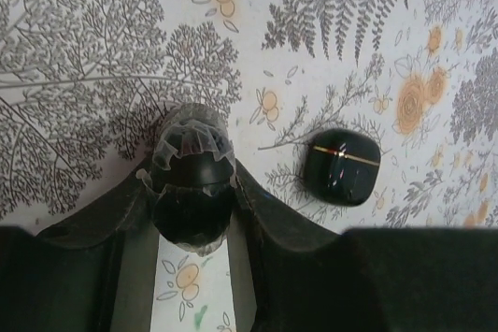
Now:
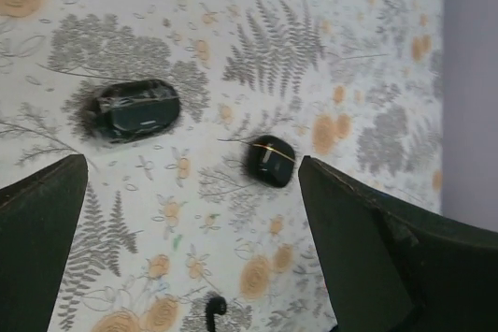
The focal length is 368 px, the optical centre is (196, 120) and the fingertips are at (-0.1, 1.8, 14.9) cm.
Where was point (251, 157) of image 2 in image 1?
[311, 166]
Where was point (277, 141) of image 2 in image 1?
[351, 138]
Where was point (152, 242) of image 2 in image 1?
[162, 330]
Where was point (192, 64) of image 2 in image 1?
[206, 27]
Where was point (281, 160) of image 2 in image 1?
[359, 168]
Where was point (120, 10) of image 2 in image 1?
out of view
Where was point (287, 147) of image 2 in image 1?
[367, 144]
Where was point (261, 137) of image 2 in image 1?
[325, 133]
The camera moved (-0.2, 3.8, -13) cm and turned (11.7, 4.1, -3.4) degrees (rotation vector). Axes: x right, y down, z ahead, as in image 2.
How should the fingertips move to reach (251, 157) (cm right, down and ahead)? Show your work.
In image 1: (311, 166)
Lens distortion: small
With the camera's turn undone = (311, 166) rotated by (-11.7, -4.1, 3.4) degrees = (282, 250)
Parallax in y = 250 - 157 = 93 px
Pixels from centre = 250 - 120 = 130 px
Depth = (focal length * move down - pixels from centre * move ahead) / parallax = (368 * 3.8 - 130 * (-13)) / 93 = (1398.4 - (-1690)) / 93 = 3088.4 / 93 = 33.2 cm
Right of the camera = (x - centre x) * depth / focal length = (251 - 196) * 33.2 / 368 = 5.0 cm
Down from the camera = (y - centre y) * depth / focal length = (157 - 120) * 33.2 / 368 = 3.3 cm
Offset = (right, down, depth) - fingertips = (5.0, 3.3, 33.2) - (-0.1, 1.8, 14.9) = (5.1, 1.5, 18.3) cm
Would the fingertips close on that exact spot? no
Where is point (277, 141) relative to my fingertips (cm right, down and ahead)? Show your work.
In image 1: (351, 138)
Lens distortion: small
With the camera's turn undone = (351, 138) rotated by (-11.7, -4.1, 3.4) degrees = (322, 222)
Parallax in y = 222 - 141 = 81 px
Pixels from centre = 222 - 120 = 102 px
Depth = (focal length * move down - pixels from centre * move ahead) / parallax = (368 * 3.8 - 102 * (-13)) / 81 = (1398.4 - (-1326)) / 81 = 2724.4 / 81 = 33.6 cm
Right of the camera = (x - centre x) * depth / focal length = (277 - 196) * 33.6 / 368 = 7.4 cm
Down from the camera = (y - centre y) * depth / focal length = (141 - 120) * 33.6 / 368 = 1.9 cm
Offset = (right, down, depth) - fingertips = (7.4, 1.9, 33.6) - (-0.1, 1.8, 14.9) = (7.5, 0.1, 18.7) cm
Would the fingertips close on that exact spot? no
